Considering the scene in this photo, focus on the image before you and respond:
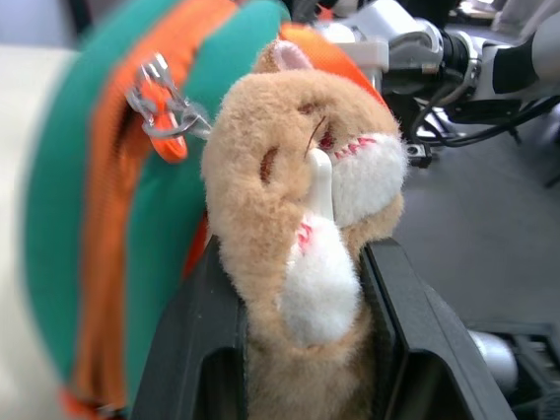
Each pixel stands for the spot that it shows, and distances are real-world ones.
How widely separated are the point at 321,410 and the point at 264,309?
22 mm

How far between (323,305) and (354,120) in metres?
0.037

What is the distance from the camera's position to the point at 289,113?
7.3 cm

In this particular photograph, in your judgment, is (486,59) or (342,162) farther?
(486,59)

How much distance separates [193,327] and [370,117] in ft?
0.177

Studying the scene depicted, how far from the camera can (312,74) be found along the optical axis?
8.1cm

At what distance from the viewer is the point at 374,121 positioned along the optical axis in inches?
3.21

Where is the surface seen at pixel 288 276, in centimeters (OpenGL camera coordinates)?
(0.1, -1.1, -6.6)

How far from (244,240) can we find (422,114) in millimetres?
367

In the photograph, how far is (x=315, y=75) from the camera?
0.266ft

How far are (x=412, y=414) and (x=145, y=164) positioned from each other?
0.276 ft

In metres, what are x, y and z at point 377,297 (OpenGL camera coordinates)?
(0.016, -0.015, -0.067)

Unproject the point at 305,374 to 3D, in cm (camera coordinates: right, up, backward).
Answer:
(0.4, -2.8, -6.6)

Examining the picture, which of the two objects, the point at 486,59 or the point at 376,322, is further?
the point at 486,59

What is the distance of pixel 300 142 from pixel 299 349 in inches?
1.46

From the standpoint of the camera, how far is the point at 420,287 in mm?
69

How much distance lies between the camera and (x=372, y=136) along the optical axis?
0.079 metres

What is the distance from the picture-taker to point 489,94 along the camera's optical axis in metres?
0.363

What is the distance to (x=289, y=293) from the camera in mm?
66

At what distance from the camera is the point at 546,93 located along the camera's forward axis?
0.343 meters
